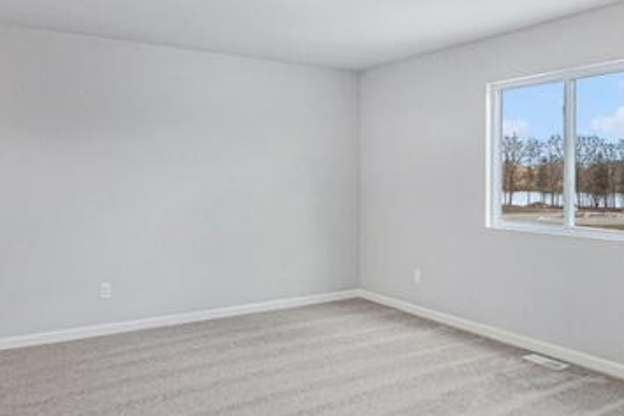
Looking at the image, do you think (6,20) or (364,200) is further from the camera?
(364,200)

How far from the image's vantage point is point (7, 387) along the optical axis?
3474mm

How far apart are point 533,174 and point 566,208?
1.36 ft

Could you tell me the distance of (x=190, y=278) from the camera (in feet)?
16.6

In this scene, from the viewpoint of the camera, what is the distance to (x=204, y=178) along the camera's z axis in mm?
5109

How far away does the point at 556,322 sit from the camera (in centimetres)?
425

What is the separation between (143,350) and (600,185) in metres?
3.56

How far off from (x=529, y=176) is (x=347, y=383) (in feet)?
7.45

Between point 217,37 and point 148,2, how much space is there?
3.26 feet

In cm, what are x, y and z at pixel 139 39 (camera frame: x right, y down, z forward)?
(-146, -143, 459)

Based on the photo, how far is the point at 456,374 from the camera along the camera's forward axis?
385 centimetres

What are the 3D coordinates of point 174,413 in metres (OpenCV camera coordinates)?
(-0.78, 1.16, 3.16)

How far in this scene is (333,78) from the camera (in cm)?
588

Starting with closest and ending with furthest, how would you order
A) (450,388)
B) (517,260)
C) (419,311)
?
(450,388) → (517,260) → (419,311)

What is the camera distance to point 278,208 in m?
5.58

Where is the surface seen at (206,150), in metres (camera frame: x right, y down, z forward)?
(-0.98, -0.54, 5.11)

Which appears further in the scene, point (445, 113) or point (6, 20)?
point (445, 113)

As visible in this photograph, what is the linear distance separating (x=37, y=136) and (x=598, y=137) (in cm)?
419

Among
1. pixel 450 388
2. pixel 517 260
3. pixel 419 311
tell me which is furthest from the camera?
pixel 419 311

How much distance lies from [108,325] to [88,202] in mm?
1044

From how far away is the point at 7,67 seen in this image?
4123mm

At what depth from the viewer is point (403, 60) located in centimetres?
547

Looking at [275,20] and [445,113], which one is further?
[445,113]
